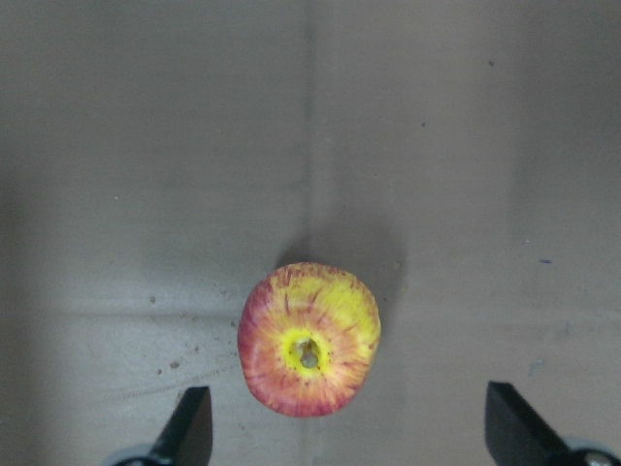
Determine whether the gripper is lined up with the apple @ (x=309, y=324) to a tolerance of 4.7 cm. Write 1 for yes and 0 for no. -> 1
